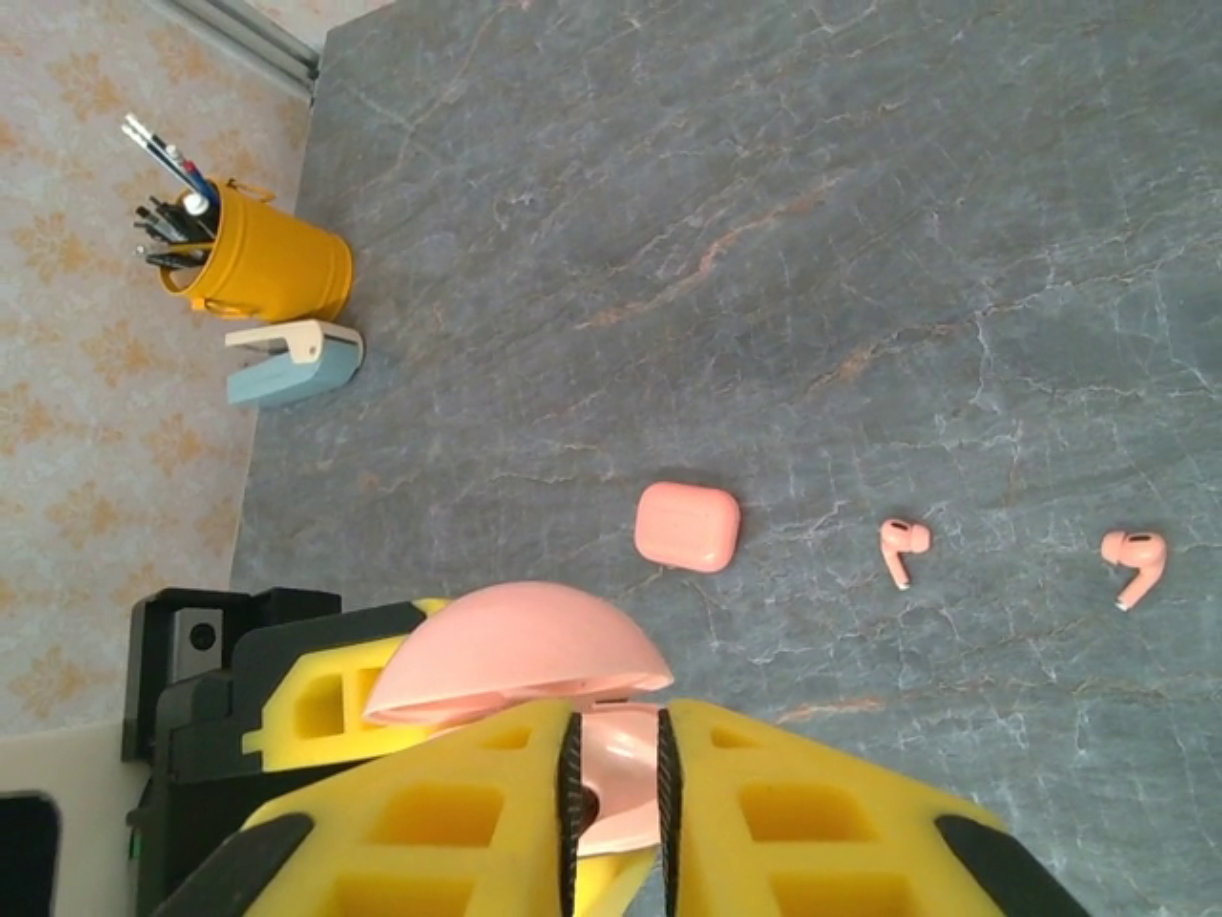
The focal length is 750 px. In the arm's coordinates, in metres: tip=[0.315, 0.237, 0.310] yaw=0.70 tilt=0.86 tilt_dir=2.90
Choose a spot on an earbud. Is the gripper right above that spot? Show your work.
Earbud: pixel (1142, 549)
Spot straight below the gripper: (992, 645)
Offset right in the image ≈ 0.061 m
Offset up in the image ≈ 0.039 m
Image right, in the arm's axes = (cos(yaw), sin(yaw)) = (cos(0.70), sin(0.70)) = (0.765, 0.644)
Image up, in the arm's axes = (-sin(yaw), cos(yaw)) = (-0.644, 0.765)
Move = offset right · image right + offset up · image up = 0.061 · (0.765, 0.644) + 0.039 · (-0.644, 0.765) = (0.022, 0.069) m
Target = tip + move = (0.315, 0.237) + (0.022, 0.069) = (0.337, 0.306) m
Distance to move = √(0.022² + 0.069²) = 0.072 m
Lined up (within 0.02 m)? 0.072 ≥ 0.02, so no
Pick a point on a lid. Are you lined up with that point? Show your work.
Lid: pixel (510, 644)
Spot straight below the gripper: (992, 645)
Offset right in the image ≈ -0.019 m
Offset up in the image ≈ 0.010 m
Image right, in the arm's axes = (cos(yaw), sin(yaw)) = (cos(0.70), sin(0.70)) = (0.765, 0.644)
Image up, in the arm's axes = (-sin(yaw), cos(yaw)) = (-0.644, 0.765)
Move = offset right · image right + offset up · image up = -0.019 · (0.765, 0.644) + 0.010 · (-0.644, 0.765) = (-0.021, -0.005) m
Target = tip + move = (0.315, 0.237) + (-0.021, -0.005) = (0.294, 0.232) m
Distance to move = √((-0.021)² + (-0.005)²) = 0.022 m
Lined up (within 0.02 m)? 0.022 ≥ 0.02, so no
